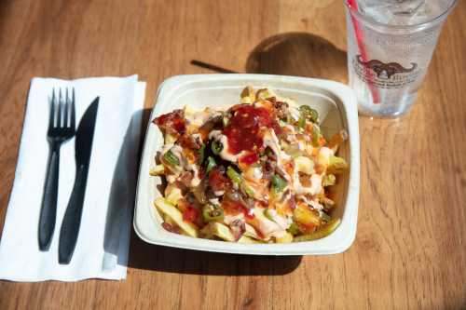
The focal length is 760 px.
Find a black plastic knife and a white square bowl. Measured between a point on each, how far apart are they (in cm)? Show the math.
Black plastic knife: pixel (79, 184), depth ≈ 74.0 cm
White square bowl: pixel (227, 95), depth ≈ 73.0 cm
Difference across the image ≈ 16.9 cm
Depth difference = 74.0 - 73.0 = 1.0 cm
Distance = √(difference across the image² + depth difference²) = √(16.9² + 1.0²) = 16.9 cm
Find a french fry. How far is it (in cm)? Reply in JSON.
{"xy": [320, 232], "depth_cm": 63.8}
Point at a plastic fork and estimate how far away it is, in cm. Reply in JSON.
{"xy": [54, 139], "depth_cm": 76.7}
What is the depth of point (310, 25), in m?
0.849
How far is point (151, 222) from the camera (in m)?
0.645
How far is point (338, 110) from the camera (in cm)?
70.7
